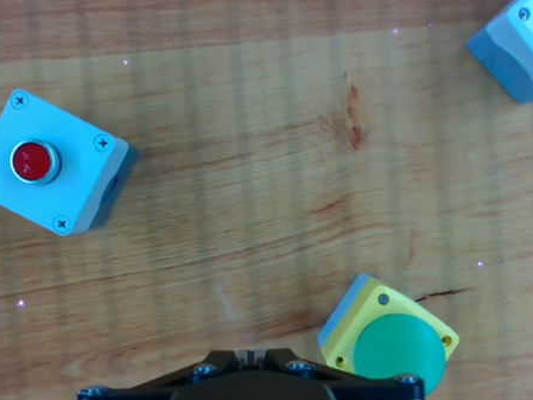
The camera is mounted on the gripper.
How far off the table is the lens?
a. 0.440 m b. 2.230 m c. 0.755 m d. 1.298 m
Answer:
a
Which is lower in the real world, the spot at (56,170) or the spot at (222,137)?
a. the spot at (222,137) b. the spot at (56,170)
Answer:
a
